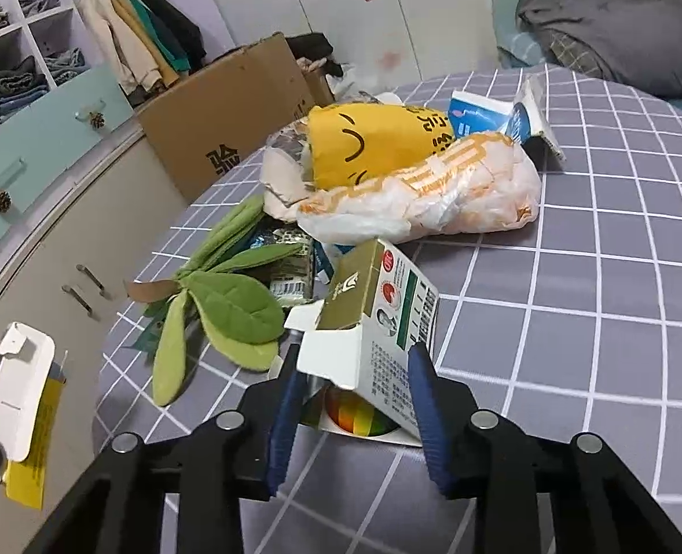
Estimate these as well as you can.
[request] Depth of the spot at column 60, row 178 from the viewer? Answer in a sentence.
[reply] From the viewpoint of this photo, the spot at column 60, row 178 is 29.2 inches away.
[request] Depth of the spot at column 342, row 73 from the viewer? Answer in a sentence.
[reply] From the viewpoint of this photo, the spot at column 342, row 73 is 49.9 inches away.
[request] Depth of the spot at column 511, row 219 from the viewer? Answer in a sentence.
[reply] From the viewpoint of this photo, the spot at column 511, row 219 is 6.4 inches away.
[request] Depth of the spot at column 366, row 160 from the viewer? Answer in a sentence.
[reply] From the viewpoint of this photo, the spot at column 366, row 160 is 8.0 inches away.
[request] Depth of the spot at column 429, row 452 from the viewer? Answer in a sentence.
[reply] From the viewpoint of this photo, the spot at column 429, row 452 is 3.0 inches away.
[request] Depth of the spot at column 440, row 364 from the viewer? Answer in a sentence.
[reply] From the viewpoint of this photo, the spot at column 440, row 364 is 5.7 inches away.
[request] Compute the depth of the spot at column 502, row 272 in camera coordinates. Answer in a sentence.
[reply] The photo places the spot at column 502, row 272 at a depth of 6.5 inches.
